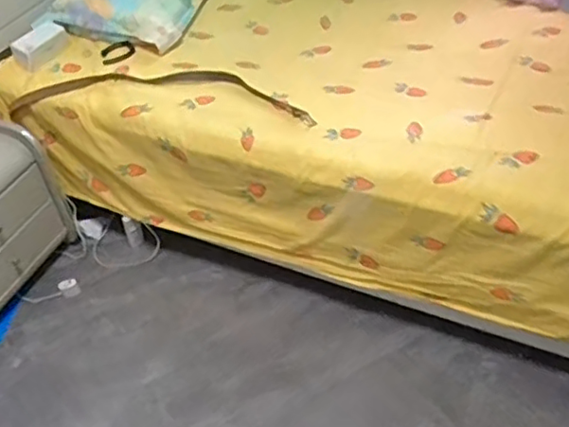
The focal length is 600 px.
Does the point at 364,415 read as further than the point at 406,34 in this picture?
No

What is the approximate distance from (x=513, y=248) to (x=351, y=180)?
15.24 inches

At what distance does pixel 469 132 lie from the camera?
147.3cm

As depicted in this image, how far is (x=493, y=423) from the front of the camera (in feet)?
4.729

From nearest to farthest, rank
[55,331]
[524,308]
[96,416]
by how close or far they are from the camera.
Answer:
[524,308] < [96,416] < [55,331]

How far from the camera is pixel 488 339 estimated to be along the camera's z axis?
5.058ft

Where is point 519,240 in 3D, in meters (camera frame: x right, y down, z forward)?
(0.508, 0.059, 1.283)

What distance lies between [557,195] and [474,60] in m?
0.488

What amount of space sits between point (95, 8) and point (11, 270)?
30.60 inches

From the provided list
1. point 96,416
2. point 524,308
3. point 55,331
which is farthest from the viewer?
point 55,331

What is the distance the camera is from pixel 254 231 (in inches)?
63.12

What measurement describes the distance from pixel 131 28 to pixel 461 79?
0.920 m

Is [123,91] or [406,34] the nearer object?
[123,91]

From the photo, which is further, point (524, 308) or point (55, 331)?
point (55, 331)

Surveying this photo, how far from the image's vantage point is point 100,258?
5.941 ft

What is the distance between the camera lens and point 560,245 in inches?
49.75

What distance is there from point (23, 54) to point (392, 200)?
1.083m

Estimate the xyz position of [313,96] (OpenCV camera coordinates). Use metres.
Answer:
(0.076, -0.303, 1.565)

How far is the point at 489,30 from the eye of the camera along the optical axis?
1.697 metres

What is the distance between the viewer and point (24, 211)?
1.618 m

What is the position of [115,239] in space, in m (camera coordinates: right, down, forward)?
(-0.516, 0.079, 1.836)

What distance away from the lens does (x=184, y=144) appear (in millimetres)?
1529

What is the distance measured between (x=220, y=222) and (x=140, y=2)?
0.675 meters
